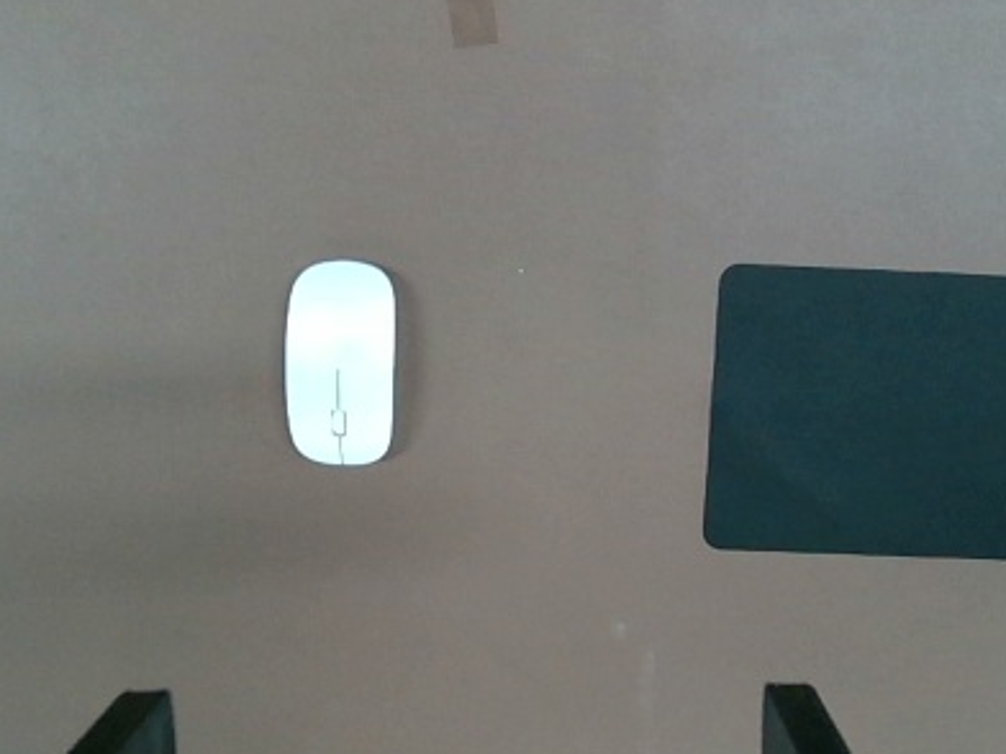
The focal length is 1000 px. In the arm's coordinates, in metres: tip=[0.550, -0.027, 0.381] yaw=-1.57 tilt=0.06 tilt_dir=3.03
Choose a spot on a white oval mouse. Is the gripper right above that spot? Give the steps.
White oval mouse: pixel (342, 365)
Going straight down, the gripper lands at: (523, 341)
Gap right in the picture ≈ -0.097 m
Gap up in the picture ≈ -0.009 m
Picture right, in the arm's axes = (cos(yaw), sin(yaw)) = (cos(-1.57), sin(-1.57)) = (0.001, -1.000)
Picture up, in the arm's axes = (-sin(yaw), cos(yaw)) = (1.000, 0.001)
Move = gap right * picture right + gap up * picture up = -0.097 * (0.001, -1.000) + (-0.009) * (1.000, 0.001) = (-0.009, 0.097) m
Target = tip + move = (0.550, -0.027) + (-0.009, 0.097) = (0.541, 0.070) m
Distance to move = sqrt((-0.009)^2 + 0.097^2) = 0.097 m
Lined up (within 0.02 m)? 0.097 >= 0.02, so no
